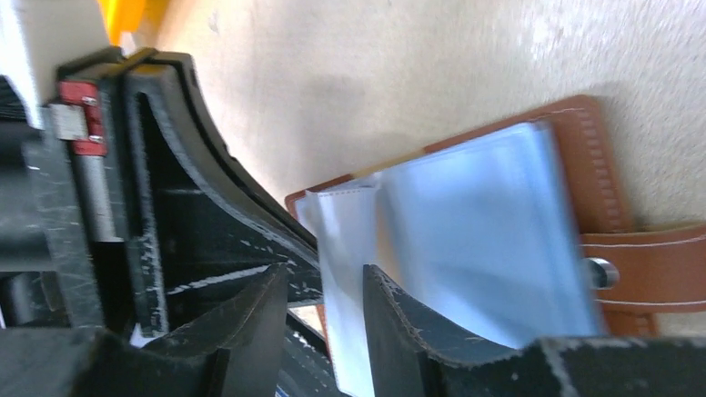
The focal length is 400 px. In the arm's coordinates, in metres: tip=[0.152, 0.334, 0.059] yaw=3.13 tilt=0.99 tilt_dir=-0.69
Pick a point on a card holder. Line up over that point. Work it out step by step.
Card holder: at (656, 254)
Where the gripper would land: (391, 253)
Error right in the image ~ 0.087 m
Error up in the image ~ 0.023 m
Image right, in the arm's axes = (cos(yaw), sin(yaw)) = (cos(3.13), sin(3.13)) = (-1.000, 0.012)
Image up, in the arm's axes = (-sin(yaw), cos(yaw)) = (-0.012, -1.000)
Move = error right * image right + error up * image up = 0.087 * (-1.000, 0.012) + 0.023 * (-0.012, -1.000) = (-0.087, -0.022) m
New position = tip + move = (0.152, 0.334) + (-0.087, -0.022) = (0.065, 0.312) m
Distance to move = sqrt((-0.087)**2 + (-0.022)**2) = 0.090 m
Lined up already (within 0.02 m)? 0.090 >= 0.02, so no
